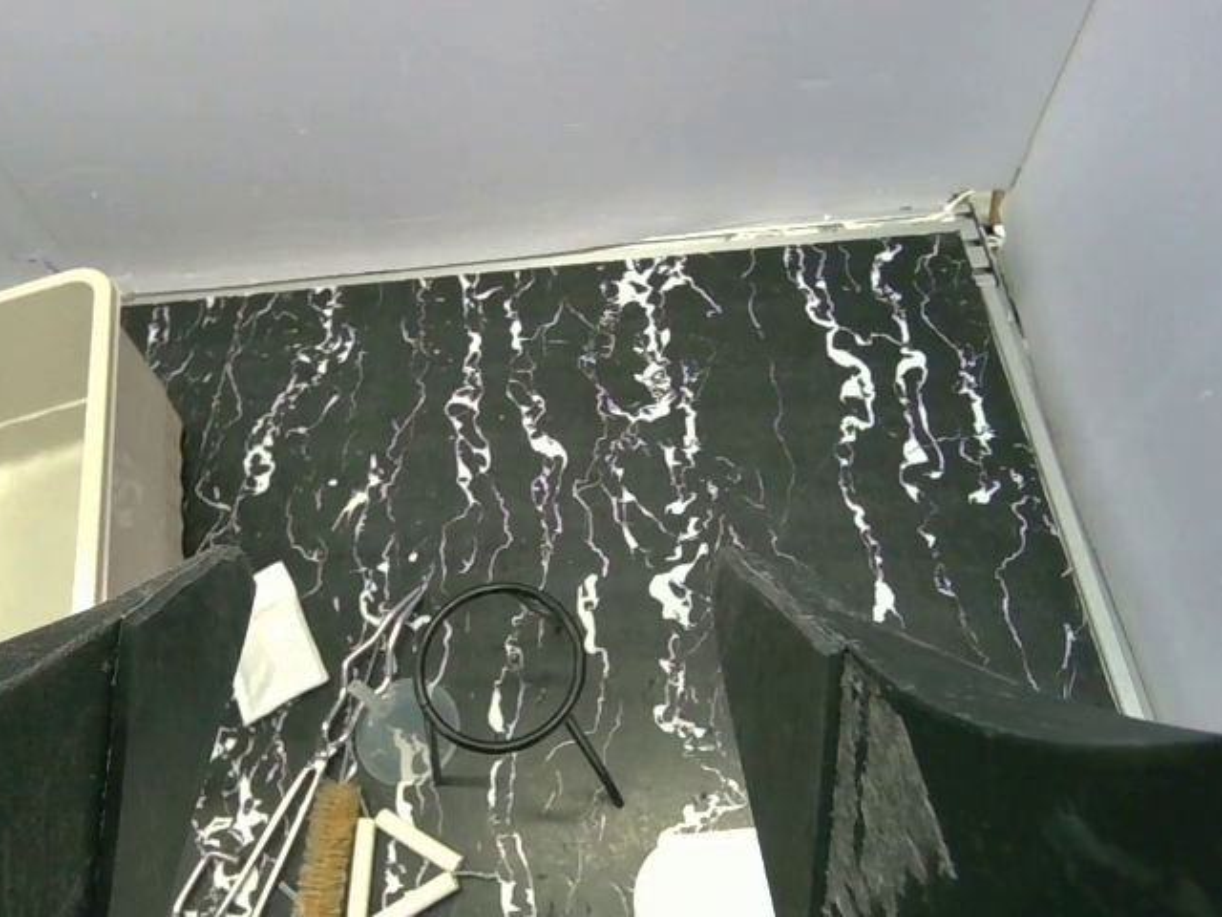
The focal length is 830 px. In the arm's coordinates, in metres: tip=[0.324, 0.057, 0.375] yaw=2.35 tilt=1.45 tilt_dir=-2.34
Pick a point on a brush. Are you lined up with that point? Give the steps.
Brush: pixel (329, 841)
Going straight down, the gripper lands at: (619, 852)
Gap right in the picture ~ -0.159 m
Gap up in the picture ~ 0.008 m
Picture right, in the arm's axes = (cos(yaw), sin(yaw)) = (cos(2.35), sin(2.35)) = (-0.703, 0.711)
Picture up, in the arm's axes = (-sin(yaw), cos(yaw)) = (-0.711, -0.703)
Move = gap right * picture right + gap up * picture up = -0.159 * (-0.703, 0.711) + 0.008 * (-0.711, -0.703) = (0.106, -0.119) m
Target = tip + move = (0.324, 0.057) + (0.106, -0.119) = (0.430, -0.062) m
Length of the move = sqrt(0.106**2 + (-0.119)**2) = 0.159 m
Lined up (within 0.02 m)? 0.159 >= 0.02, so no
